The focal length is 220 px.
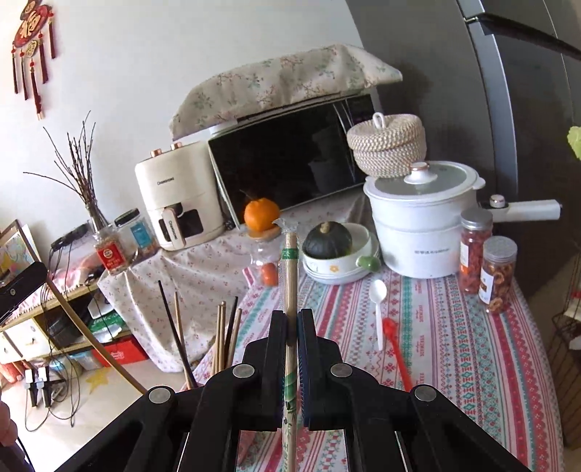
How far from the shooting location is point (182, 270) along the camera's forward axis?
0.782m

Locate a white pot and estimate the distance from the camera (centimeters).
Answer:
(421,218), 41.4 centimeters

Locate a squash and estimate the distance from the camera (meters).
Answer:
(326, 242), 0.551 meters

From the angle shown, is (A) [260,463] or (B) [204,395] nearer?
(B) [204,395]

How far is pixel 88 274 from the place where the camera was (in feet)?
2.572

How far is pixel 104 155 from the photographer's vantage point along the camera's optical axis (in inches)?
32.51

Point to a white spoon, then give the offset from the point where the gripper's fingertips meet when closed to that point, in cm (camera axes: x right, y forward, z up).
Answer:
(378, 308), offset (15.3, 32.3, -7.9)

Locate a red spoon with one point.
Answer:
[397, 356]

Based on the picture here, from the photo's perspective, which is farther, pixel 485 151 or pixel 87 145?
pixel 87 145

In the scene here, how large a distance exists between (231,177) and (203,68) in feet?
1.687

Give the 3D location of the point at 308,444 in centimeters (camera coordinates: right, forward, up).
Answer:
(2.2, 27.8, -26.1)

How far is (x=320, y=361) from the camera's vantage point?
0.082 metres

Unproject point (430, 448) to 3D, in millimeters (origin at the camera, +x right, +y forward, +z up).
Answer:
(33, 44, -49)

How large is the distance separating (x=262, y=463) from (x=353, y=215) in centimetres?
68.3

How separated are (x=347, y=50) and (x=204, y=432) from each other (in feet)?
2.517

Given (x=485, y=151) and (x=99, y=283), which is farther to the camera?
(x=99, y=283)

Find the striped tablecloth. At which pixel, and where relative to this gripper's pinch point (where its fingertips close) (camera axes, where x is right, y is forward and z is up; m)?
(471, 345), offset (0.273, 0.192, -0.118)

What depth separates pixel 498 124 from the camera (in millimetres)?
429

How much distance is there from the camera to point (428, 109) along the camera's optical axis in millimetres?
658

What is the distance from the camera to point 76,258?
89.6 centimetres

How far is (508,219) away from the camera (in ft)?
1.339
